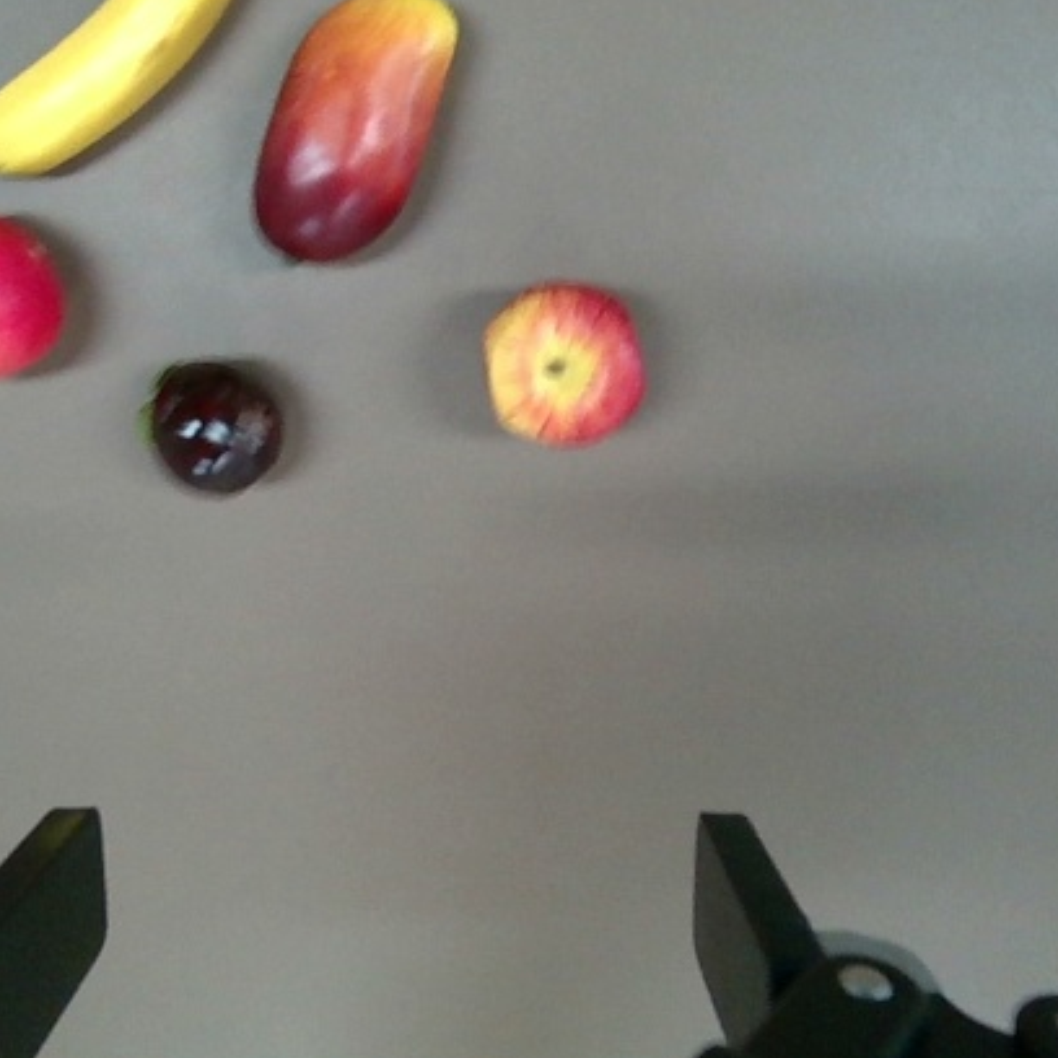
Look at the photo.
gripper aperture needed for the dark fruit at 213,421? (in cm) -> 5.7 cm
